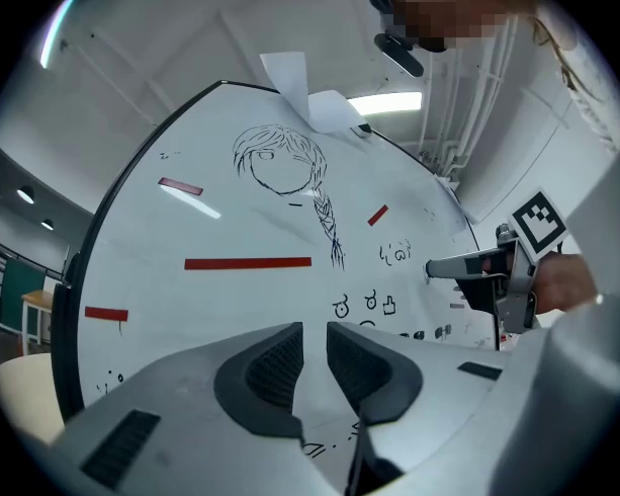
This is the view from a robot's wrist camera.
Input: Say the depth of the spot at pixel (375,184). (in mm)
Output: 290 millimeters, roughly.
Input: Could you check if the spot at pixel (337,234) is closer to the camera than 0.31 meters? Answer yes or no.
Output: Yes
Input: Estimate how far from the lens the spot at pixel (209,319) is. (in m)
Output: Its depth is about 0.113 meters.
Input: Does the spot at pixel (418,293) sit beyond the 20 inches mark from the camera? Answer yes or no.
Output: No
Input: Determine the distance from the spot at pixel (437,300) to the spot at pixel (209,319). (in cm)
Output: roughly 36.2 centimeters
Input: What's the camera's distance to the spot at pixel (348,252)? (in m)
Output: Close to 0.196 meters.
